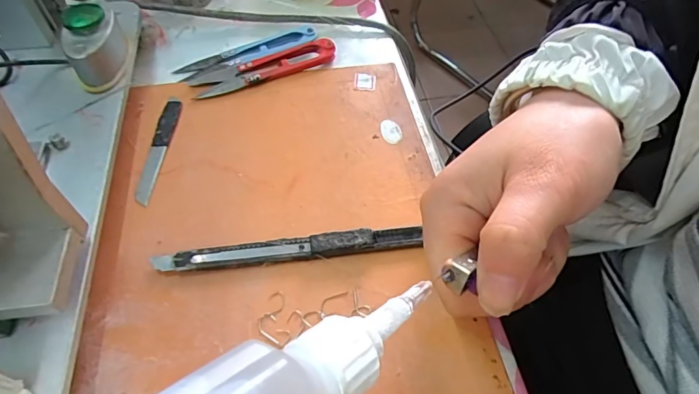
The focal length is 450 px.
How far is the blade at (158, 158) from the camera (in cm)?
26.5
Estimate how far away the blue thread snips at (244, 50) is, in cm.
31.5
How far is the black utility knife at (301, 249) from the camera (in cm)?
22.7
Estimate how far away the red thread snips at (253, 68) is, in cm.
30.4
